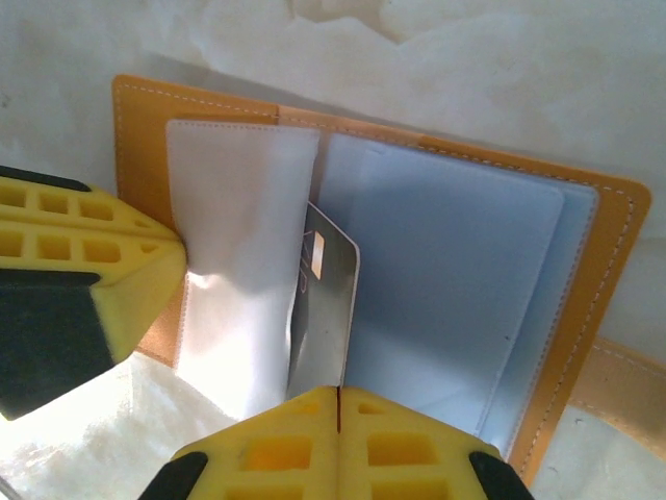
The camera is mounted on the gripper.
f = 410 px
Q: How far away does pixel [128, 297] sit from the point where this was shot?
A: 11.8cm.
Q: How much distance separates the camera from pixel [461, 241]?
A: 11.6cm.
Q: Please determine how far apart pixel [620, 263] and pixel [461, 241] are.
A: 4.0cm.
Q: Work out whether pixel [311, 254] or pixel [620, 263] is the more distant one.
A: Pixel [311, 254].
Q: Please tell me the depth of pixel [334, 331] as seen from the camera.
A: 12.0cm.
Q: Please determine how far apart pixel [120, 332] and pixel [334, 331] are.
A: 6.3cm.
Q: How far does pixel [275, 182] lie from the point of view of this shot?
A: 12.6cm.
